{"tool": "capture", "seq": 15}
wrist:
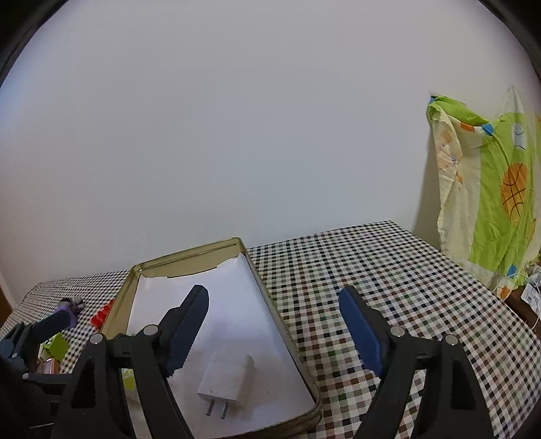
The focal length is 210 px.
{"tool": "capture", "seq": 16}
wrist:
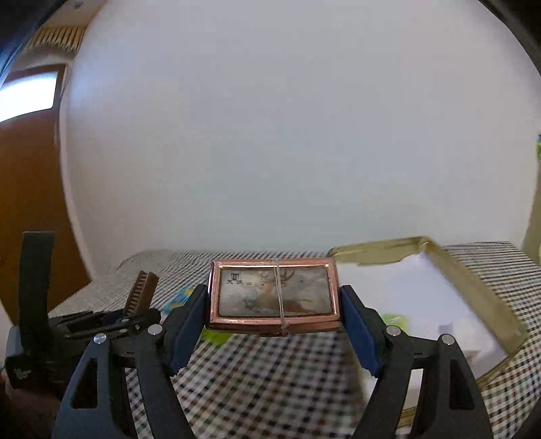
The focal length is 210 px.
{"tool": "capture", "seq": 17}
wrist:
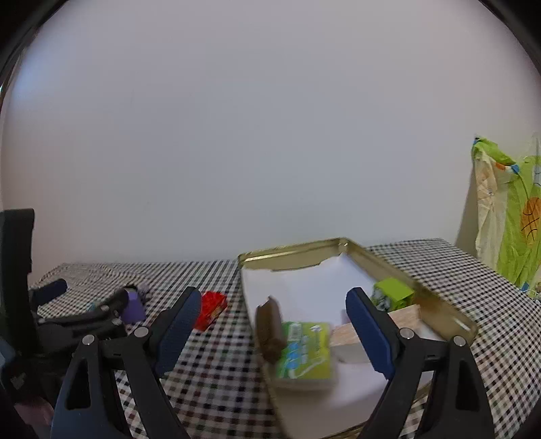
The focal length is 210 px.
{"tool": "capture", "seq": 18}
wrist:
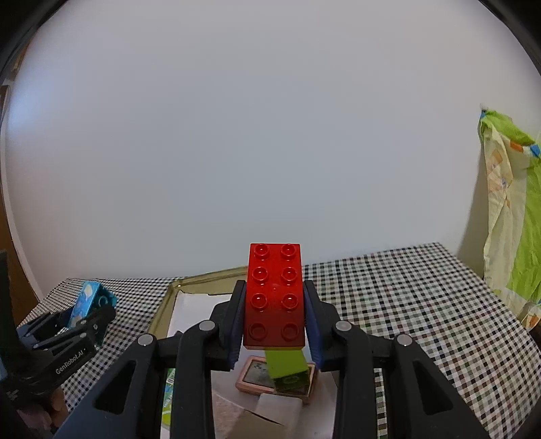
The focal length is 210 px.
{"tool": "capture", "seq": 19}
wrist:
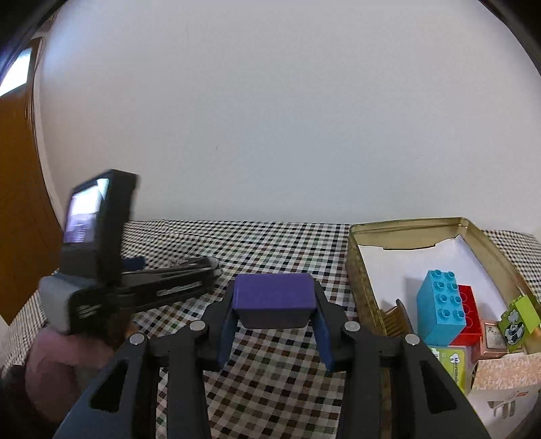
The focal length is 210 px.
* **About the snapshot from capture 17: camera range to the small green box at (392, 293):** 0.189 m.
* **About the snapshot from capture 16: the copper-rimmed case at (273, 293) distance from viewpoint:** 0.098 m.
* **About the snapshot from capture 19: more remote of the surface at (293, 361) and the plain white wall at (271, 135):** The plain white wall at (271, 135).
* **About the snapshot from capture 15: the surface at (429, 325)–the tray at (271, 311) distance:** 0.177 m.
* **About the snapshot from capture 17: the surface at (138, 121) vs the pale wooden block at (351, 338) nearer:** The pale wooden block at (351, 338).
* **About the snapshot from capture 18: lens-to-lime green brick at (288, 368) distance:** 0.140 m.
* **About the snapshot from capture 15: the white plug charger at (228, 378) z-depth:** 0.136 m.
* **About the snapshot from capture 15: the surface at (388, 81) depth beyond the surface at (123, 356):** 0.241 m.
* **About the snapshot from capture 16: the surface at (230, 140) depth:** 0.410 m.
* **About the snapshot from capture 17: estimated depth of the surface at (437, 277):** 0.268 m.
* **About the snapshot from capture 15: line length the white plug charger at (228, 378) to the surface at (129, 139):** 0.397 m.
